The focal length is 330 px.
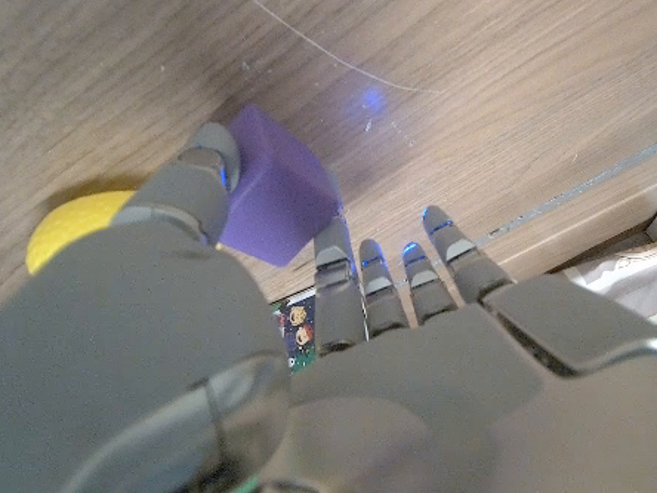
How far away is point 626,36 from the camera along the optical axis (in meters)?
0.18

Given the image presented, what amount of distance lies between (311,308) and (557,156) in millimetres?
256

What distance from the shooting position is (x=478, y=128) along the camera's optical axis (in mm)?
218

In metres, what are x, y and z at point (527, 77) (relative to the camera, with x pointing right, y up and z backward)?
(0.125, 0.097, -0.193)

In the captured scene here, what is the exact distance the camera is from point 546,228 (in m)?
0.37

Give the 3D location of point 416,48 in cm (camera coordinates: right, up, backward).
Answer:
(4.6, 9.3, -16.6)

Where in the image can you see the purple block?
(277, 185)

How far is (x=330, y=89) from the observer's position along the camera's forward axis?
0.17 m

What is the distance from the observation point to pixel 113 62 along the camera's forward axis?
14.9 cm

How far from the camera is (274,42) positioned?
153 millimetres

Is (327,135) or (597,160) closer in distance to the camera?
(327,135)

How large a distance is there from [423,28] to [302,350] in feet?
0.82

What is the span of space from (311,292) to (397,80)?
20.4 centimetres

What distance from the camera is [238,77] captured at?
0.532ft

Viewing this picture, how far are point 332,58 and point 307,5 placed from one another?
0.02 m

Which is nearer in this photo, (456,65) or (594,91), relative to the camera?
(456,65)

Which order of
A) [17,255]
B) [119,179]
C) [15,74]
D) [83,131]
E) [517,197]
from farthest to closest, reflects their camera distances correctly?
1. [517,197]
2. [17,255]
3. [119,179]
4. [83,131]
5. [15,74]

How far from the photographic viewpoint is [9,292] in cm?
24.5
